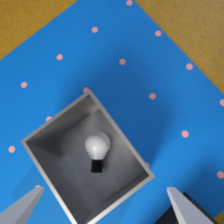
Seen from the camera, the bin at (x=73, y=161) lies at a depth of 0.251 m.
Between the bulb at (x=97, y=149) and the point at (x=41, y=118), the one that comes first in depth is the bulb at (x=97, y=149).
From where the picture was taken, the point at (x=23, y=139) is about 0.197 m away.
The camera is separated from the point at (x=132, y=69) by 0.264 m.
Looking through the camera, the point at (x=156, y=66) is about 0.261 m away.
